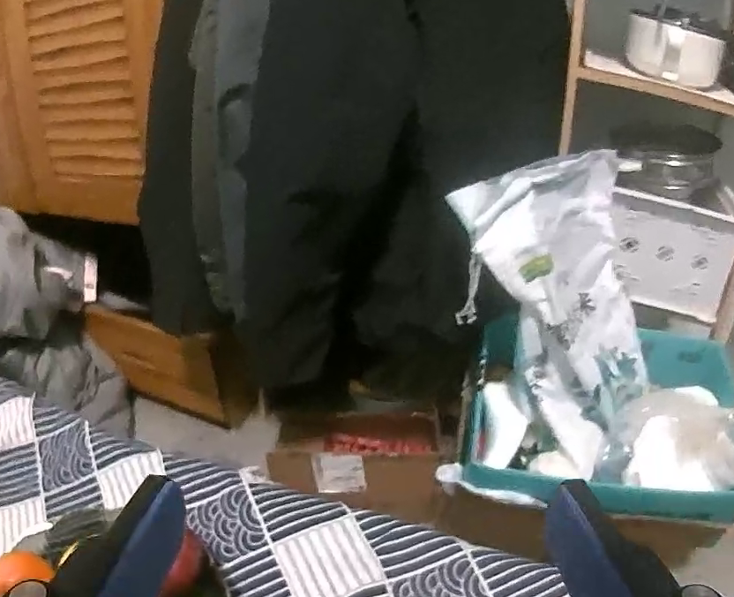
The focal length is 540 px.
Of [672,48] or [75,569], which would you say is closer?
[75,569]

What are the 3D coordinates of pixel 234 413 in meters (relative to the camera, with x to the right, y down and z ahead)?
(-0.253, 0.216, 0.998)

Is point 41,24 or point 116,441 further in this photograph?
point 41,24

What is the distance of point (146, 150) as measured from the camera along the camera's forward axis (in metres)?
0.656

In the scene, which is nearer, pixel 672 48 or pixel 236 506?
pixel 236 506

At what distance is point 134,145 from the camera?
73.5cm

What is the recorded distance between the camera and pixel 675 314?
2.303 ft

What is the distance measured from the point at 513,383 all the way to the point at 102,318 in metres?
0.779

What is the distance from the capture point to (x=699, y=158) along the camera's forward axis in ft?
2.270

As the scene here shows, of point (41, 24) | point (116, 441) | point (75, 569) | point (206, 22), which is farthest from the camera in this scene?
point (41, 24)

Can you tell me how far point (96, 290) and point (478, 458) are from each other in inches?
32.29

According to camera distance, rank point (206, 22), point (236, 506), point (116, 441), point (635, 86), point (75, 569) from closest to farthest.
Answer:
1. point (75, 569)
2. point (236, 506)
3. point (116, 441)
4. point (206, 22)
5. point (635, 86)

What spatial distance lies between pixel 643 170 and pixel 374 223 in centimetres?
43.1

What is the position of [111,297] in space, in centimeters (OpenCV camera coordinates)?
(-52.2, -1.0, 103.0)

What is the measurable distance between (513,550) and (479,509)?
93mm

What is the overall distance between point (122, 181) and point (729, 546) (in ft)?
4.031

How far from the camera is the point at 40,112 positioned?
0.768 m

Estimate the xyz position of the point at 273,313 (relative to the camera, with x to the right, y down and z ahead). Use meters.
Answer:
(-0.108, 0.016, 0.622)

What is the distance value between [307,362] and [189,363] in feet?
1.176

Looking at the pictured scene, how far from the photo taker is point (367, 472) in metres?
0.780

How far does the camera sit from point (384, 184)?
58.8 cm

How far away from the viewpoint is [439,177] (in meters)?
0.577

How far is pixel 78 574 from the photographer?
0.234ft
